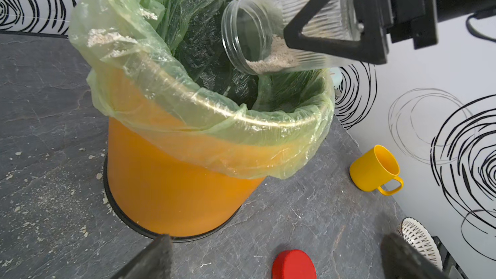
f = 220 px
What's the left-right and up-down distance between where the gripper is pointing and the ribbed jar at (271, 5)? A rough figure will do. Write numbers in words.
left: one centimetre and up: eight centimetres
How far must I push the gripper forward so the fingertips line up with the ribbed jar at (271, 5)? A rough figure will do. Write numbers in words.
fifteen centimetres
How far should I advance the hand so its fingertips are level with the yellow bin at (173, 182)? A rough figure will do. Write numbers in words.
eleven centimetres
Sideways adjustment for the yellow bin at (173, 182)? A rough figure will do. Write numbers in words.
left: ten centimetres
